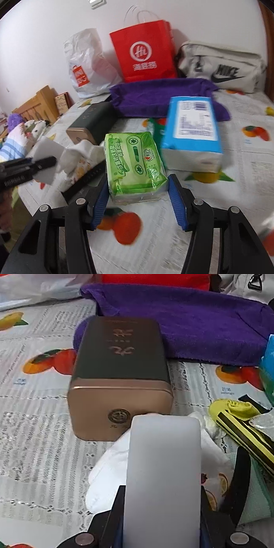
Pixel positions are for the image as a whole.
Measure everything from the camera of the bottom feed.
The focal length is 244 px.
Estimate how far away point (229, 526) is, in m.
0.086
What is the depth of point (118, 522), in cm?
8.6
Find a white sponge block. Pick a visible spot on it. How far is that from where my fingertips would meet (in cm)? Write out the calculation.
Where the fingertips would meet: pixel (160, 495), depth ≈ 13.1 cm
White sponge block: pixel (162, 504), depth ≈ 8.8 cm
Ahead = object depth - fingertip depth = 8.8 - 13.1 = -4.3 cm
Right of the fingertips ≈ 0.1 cm
Down from the fingertips ≈ -0.7 cm
Total distance = √(ahead² + right² + down²) = √((-4.3)² + 0.1² + (-0.7)²) = 4.4 cm
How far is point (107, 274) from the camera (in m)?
0.405
